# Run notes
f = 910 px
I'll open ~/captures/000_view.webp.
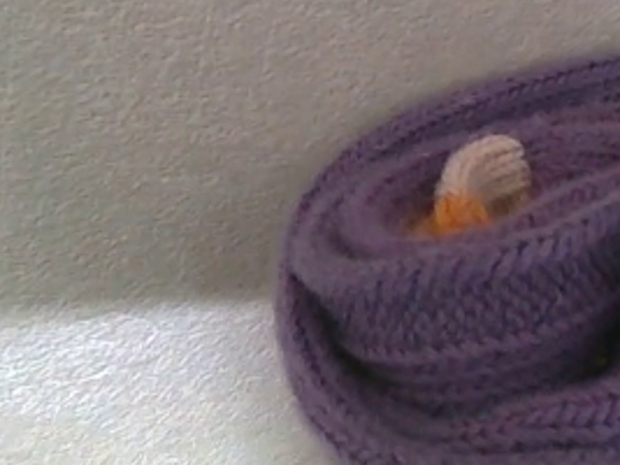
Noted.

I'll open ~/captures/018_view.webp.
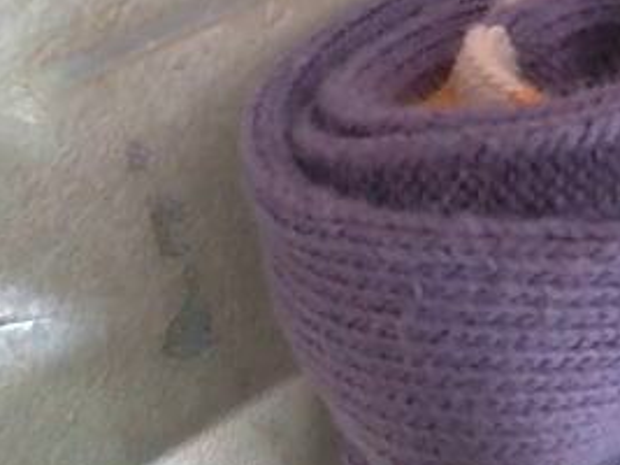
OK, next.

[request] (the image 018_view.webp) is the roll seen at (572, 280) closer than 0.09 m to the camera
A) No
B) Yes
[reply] B
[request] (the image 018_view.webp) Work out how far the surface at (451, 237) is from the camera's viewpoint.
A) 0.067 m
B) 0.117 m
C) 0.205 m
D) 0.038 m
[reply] A
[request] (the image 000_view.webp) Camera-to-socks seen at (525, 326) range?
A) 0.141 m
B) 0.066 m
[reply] B
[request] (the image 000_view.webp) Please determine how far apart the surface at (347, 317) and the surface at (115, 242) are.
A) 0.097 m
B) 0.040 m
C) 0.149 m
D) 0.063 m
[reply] B
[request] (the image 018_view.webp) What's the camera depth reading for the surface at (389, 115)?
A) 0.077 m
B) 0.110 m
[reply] A
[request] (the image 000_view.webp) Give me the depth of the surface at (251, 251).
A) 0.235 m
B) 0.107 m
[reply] B
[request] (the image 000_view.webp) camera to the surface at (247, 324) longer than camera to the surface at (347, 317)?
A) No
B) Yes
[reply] B
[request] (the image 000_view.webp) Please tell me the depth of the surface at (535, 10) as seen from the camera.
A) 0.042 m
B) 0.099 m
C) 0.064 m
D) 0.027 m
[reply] B
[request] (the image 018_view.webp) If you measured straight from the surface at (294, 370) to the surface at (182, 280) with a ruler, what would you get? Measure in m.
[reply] 0.021 m.
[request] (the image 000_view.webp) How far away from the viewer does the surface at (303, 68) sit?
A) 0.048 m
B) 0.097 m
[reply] B
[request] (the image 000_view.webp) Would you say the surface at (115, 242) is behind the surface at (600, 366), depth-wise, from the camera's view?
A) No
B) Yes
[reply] B
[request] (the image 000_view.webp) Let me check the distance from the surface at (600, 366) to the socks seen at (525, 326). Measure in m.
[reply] 0.008 m.
